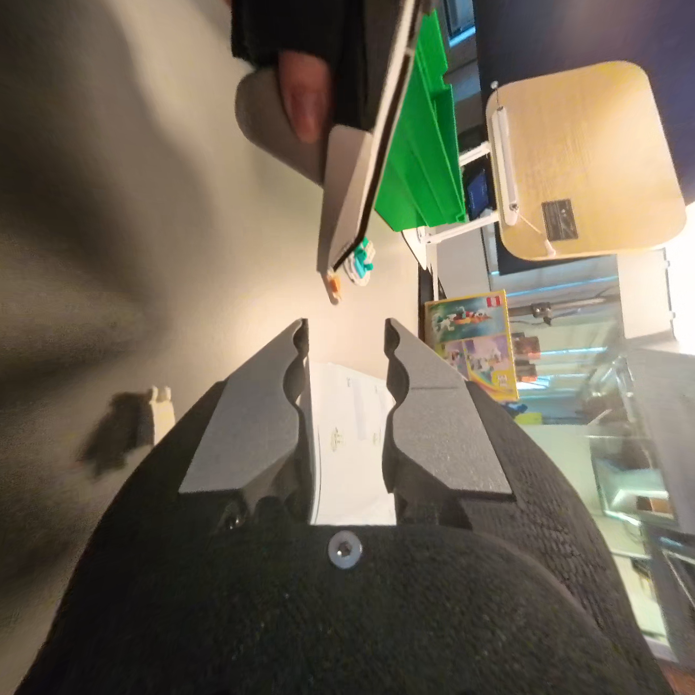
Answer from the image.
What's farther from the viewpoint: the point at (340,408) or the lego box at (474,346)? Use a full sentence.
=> Ranking the point at (340,408) and the lego box at (474,346) by depth, the farther comes out as the lego box at (474,346).
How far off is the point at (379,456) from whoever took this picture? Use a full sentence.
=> The point at (379,456) lies at roughly 12 in from the camera.
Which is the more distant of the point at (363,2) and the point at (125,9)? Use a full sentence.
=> Of the point at (363,2) and the point at (125,9), the one farther from the camera is the point at (125,9).
